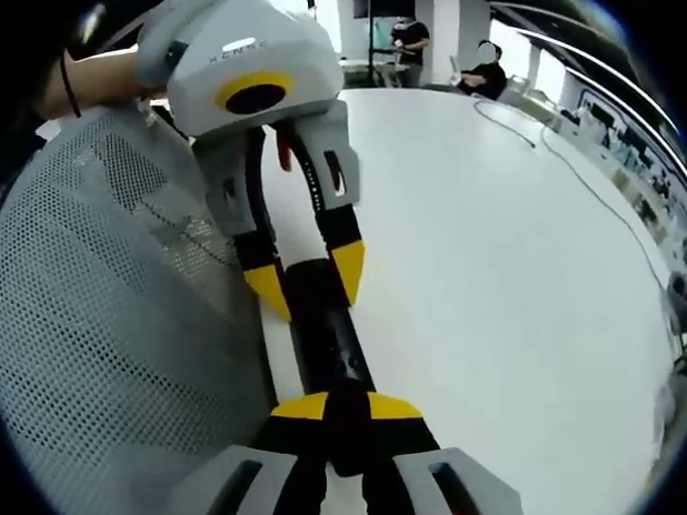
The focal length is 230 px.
Prompt: the camera and the point at x=286, y=161 less than 10 cm apart?
Response: No

Prompt: distance from camera to the point at x=439, y=343? Report lengths in centimeters. Leave out the unit.
Response: 14.9

Prompt: Please tell me the depth of the point at x=235, y=165 as seen from the camera. Report lengths in centimeters. Leave out the unit.
Response: 11.7

